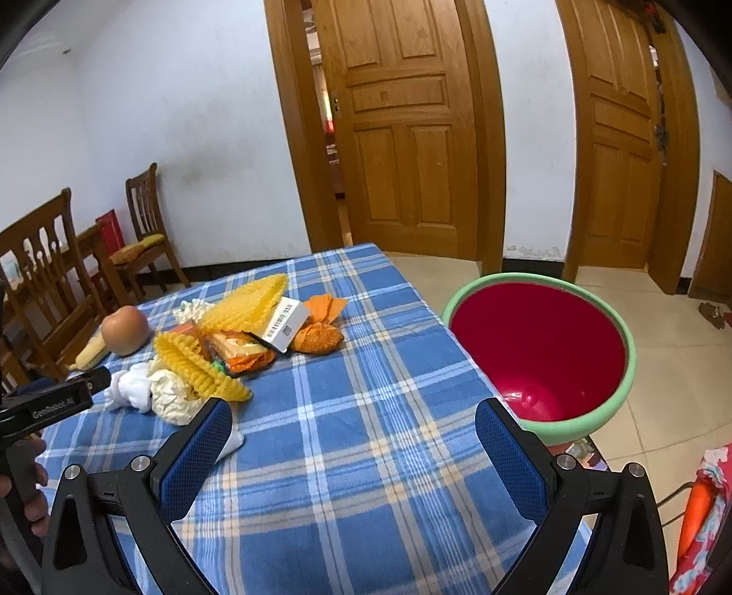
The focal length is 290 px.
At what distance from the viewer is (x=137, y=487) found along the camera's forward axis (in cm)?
4.5

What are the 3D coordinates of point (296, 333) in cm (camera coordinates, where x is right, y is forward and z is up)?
(-6.6, 27.1, -3.4)

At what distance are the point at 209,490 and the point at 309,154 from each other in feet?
4.530

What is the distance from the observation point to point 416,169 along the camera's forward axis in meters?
1.443

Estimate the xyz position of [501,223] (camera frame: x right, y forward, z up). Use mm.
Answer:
(628, 1214, 350)

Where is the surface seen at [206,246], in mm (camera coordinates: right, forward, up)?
(-1028, 1666, 347)

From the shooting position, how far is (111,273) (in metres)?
0.983

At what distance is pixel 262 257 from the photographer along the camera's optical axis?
64.70 inches

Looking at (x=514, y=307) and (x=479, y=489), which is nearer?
(x=479, y=489)

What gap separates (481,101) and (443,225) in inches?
29.03

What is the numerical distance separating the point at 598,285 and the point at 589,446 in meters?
1.282

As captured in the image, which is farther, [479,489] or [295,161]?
[295,161]

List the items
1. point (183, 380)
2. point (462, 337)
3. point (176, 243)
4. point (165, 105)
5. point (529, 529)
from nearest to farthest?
point (529, 529), point (183, 380), point (462, 337), point (165, 105), point (176, 243)

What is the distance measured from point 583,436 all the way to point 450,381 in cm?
14.8

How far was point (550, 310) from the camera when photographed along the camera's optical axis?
36.5 cm

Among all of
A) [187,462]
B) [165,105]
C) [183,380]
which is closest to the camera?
[187,462]

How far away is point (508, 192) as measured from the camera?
3.719 feet

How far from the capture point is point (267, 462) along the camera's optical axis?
17.7 centimetres

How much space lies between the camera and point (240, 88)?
42.47 inches

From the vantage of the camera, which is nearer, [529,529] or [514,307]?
[529,529]

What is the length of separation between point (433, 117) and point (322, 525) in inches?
61.76

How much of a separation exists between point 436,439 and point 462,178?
1.448 meters

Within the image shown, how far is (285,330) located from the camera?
10.21 inches
